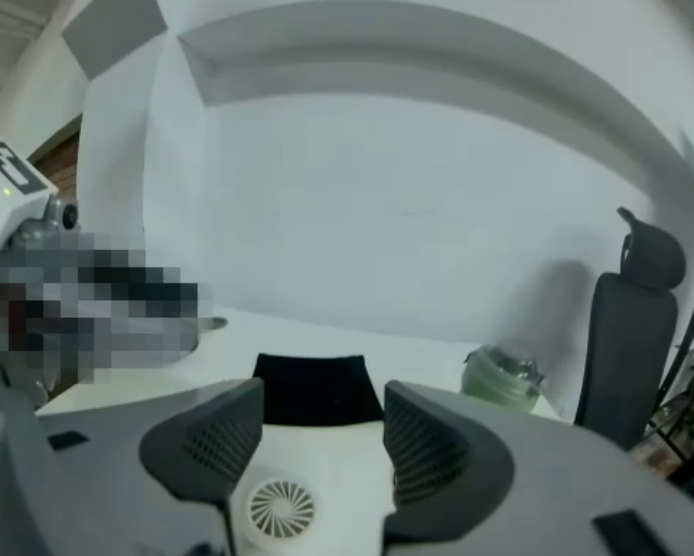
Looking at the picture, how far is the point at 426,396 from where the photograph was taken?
8.9 cm

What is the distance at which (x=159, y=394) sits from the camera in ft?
0.779

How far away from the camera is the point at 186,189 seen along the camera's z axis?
475mm

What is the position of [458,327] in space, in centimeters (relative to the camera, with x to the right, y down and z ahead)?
(31.0, 13.6, 57.1)

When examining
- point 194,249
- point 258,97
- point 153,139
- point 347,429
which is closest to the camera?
point 347,429

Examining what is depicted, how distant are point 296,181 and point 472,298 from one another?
55.0 cm

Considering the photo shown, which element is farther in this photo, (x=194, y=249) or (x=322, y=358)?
(x=194, y=249)

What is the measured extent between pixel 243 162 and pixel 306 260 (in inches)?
12.45

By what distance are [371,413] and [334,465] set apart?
0.298 feet

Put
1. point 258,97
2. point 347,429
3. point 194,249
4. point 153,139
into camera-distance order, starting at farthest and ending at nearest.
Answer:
point 194,249 > point 258,97 > point 153,139 > point 347,429

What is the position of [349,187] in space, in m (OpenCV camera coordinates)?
(0.009, -0.219, 0.503)

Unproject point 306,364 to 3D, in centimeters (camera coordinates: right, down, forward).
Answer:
(-7.0, 15.4, 36.6)

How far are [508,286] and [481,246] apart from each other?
0.147 m

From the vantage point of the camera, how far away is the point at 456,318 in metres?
0.565

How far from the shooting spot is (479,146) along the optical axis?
1.483 ft

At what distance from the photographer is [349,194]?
1.665 feet

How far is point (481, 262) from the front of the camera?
1.722 ft

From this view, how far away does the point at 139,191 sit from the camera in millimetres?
346

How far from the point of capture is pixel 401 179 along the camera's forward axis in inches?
19.31

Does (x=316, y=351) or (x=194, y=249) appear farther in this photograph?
(x=194, y=249)

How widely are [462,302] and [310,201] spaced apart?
1.557ft

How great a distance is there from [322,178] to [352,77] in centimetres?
27.5
